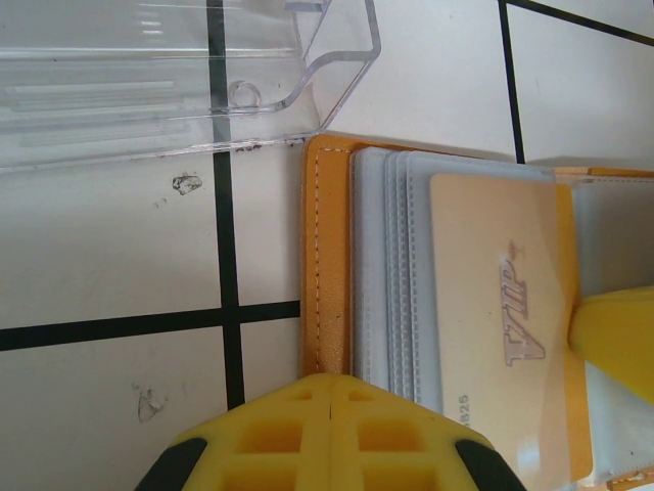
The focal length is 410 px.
Compute the depth of the pale peach plastic card located at <501, 307> in camera coordinates. (Unit: inches) A rough figure will do. Return JSON.
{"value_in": 4}
How would the gripper need to translate, in its own coordinates, for its tips to touch the flat orange-brown leather-like card holder located at <325, 255>, in inches? A rough figure will do. Return JSON. Count right and down and forward as positive.
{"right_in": 0, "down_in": -1, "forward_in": 1}
Could you tell me how far to the left or right the pale peach plastic card located at <501, 307> is from the fingers, in inches? A rough figure will do. Return JSON. Count right as positive.
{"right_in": 2}
